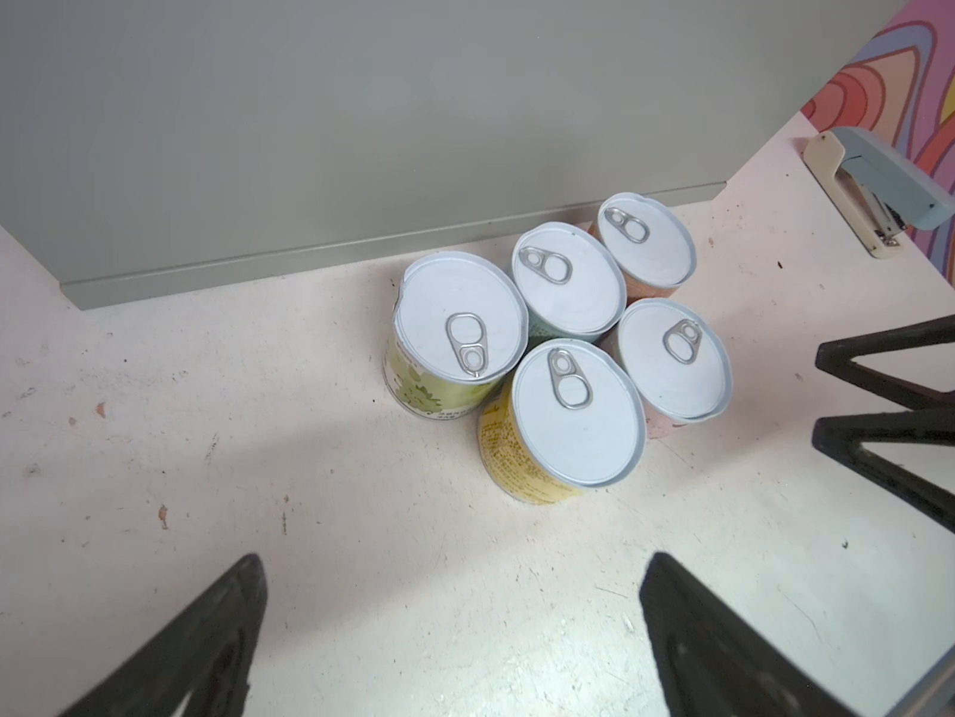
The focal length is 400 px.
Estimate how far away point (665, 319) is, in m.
0.247
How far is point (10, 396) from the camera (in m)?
0.201
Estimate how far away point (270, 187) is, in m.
0.207
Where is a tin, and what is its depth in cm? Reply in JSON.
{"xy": [661, 342], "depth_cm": 23.9}
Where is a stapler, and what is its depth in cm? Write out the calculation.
Location: (884, 195)
Endpoints: (840, 126), (912, 225)
Span in the image = √((912 − 840)² + (225 − 126)²) = 122 px
Physical span ≈ 13.0 cm
Depth = focal length × physical span ÷ span in the image = 400 × 13.0 ÷ 122 = 42.6 cm
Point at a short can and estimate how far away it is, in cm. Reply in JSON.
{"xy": [562, 424], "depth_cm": 20.2}
